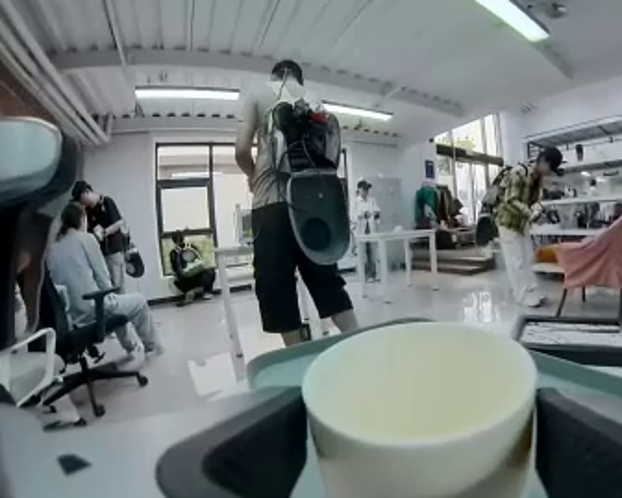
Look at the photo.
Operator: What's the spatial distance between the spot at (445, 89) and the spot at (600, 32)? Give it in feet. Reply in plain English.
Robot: They're about 7.4 ft apart.
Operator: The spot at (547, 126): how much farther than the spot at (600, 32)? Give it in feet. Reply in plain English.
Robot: It's 10.8 ft deeper.
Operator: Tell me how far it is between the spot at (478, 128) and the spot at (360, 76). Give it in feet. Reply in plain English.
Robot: About 12.5 ft apart.
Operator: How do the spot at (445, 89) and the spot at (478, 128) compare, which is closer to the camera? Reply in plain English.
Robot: That's the spot at (445, 89).
